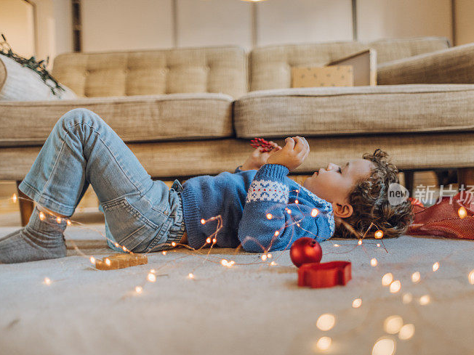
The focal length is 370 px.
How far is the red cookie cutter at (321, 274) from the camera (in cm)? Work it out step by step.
Opposite edges: (297, 277), (351, 272)
Physical span parallel to the image plane ≈ 8.8 cm
Span in pixels = sqrt((351 - 297)^2 + (277 - 272)^2) = 54 px
Distance from the camera = focal length * physical span / span in pixels = 370 * 8.8 / 54 = 60.3 cm
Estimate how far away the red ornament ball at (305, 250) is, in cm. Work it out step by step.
Opposite edges: (289, 252), (322, 252)
Physical span parallel to the image plane ≈ 6.1 cm
Span in pixels = 322 - 289 = 33 px
Distance from the camera = focal length * physical span / span in pixels = 370 * 6.1 / 33 = 68.4 cm
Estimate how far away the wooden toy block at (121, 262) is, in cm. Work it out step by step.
Opposite edges: (94, 264), (147, 258)
Physical span parallel to the image plane ≈ 11.1 cm
Span in pixels = sqrt((147 - 94)^2 + (264 - 258)^2) = 53 px
Distance from the camera = focal length * physical span / span in pixels = 370 * 11.1 / 53 = 77.5 cm
